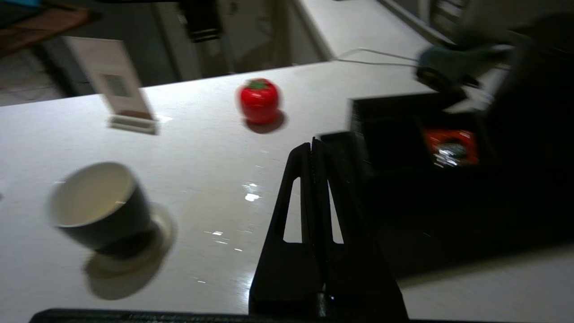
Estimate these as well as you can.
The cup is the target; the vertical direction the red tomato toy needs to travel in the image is down.
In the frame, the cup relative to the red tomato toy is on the left.
